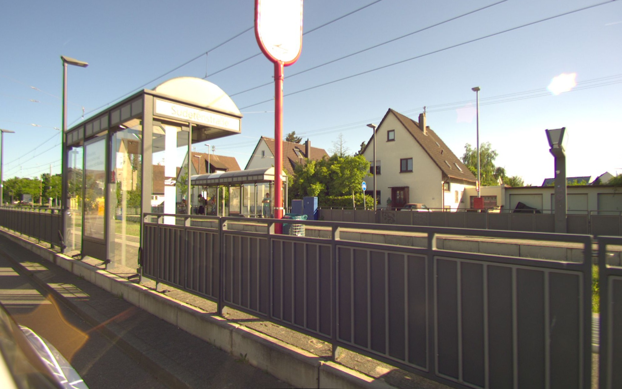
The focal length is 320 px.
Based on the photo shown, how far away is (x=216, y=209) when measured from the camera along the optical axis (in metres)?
22.9

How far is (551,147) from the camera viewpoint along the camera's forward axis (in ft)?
30.2

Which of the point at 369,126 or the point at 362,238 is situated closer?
the point at 362,238

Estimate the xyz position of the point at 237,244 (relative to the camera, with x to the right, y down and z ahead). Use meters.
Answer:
(-2.30, 1.65, 10.84)

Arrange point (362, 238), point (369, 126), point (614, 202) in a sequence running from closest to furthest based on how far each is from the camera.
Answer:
point (362, 238)
point (369, 126)
point (614, 202)

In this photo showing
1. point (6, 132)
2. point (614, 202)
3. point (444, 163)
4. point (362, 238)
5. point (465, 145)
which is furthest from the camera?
point (465, 145)

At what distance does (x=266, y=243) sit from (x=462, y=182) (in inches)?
1045

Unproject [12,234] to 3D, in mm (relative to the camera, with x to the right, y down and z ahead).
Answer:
(-10651, 1461, 11702)

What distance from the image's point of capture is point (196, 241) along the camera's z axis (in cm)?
1169

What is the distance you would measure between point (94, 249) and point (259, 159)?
34867mm

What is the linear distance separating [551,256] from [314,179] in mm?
21757

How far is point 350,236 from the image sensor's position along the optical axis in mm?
12298

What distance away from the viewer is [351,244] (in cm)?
1060

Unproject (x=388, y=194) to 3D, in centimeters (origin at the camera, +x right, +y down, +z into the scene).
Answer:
(768, 6, 3006)

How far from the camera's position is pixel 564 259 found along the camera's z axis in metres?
8.11

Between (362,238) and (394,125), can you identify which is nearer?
(362,238)

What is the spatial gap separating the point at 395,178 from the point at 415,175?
1960 mm

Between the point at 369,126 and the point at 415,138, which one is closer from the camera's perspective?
the point at 369,126

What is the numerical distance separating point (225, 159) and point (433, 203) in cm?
4162

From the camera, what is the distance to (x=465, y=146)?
6024cm

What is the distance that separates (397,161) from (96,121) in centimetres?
2664

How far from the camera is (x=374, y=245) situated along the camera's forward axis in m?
10.3

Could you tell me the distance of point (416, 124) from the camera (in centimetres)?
3391
